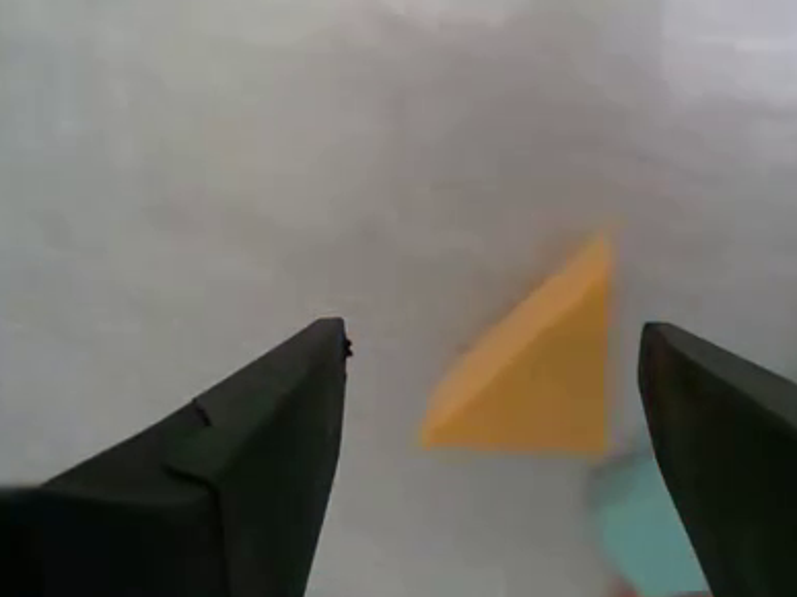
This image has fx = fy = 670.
Q: Is it true that advancing the gripper 0.4 inches would make its fingertips undershoot the yellow block at (x=517, y=400)? True or false?
A: True.
Q: Would the blue block at (x=633, y=511) be close enough for the gripper fingertips to reach if they can move at most 2 inches in a straight line? True or false?
A: False.
Q: When the yellow block at (x=517, y=400) is moved to the blue block at (x=633, y=511), is the motion up or down in the image?
A: Down.
